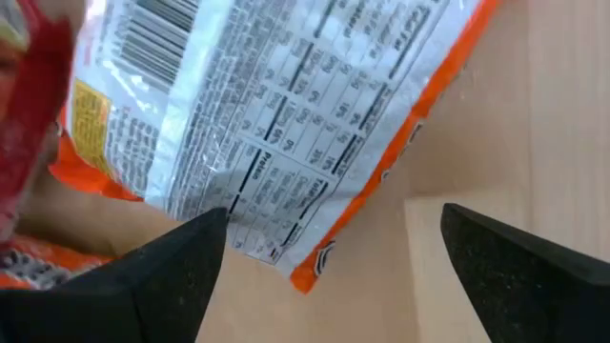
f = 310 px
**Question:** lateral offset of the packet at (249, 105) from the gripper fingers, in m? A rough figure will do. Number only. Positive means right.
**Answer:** -0.03

